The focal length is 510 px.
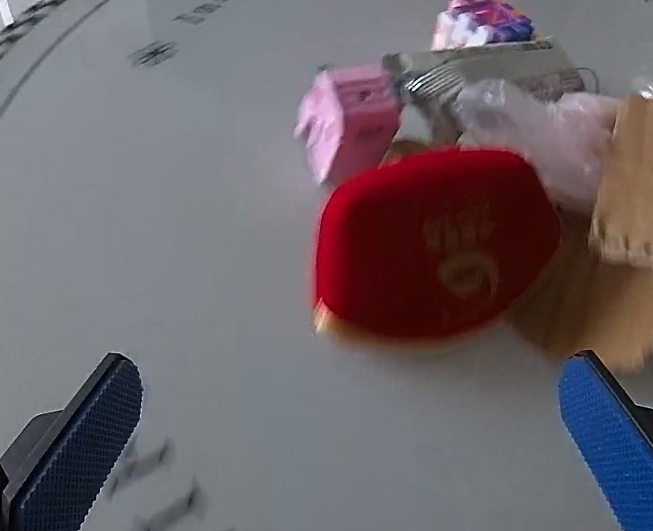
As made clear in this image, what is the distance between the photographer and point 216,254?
18.9cm

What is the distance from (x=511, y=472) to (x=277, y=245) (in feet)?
0.381

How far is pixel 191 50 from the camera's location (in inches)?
10.25

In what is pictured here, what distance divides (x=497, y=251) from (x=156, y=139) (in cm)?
15.6

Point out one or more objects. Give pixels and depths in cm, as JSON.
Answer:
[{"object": "round white table", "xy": [149, 229], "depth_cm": 19.4}, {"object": "pink carton", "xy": [350, 118], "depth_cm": 18.1}, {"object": "red box", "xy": [434, 245], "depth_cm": 15.1}]

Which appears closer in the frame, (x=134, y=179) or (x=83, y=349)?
(x=83, y=349)

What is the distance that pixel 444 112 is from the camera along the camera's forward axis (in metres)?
0.187

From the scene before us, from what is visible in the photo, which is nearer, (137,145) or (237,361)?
(237,361)

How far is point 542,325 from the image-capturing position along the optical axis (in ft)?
0.567

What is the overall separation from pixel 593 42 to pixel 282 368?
30.9 cm

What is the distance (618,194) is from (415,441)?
0.101 meters

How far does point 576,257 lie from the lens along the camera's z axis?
161mm

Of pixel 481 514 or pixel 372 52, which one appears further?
pixel 372 52

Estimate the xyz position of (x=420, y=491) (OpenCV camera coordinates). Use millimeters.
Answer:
(28, 70, 147)

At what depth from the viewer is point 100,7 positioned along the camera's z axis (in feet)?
0.936

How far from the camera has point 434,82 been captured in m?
0.188

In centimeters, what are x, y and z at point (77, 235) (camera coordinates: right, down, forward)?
(-10.0, -1.1, 18.9)

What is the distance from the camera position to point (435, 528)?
0.459ft
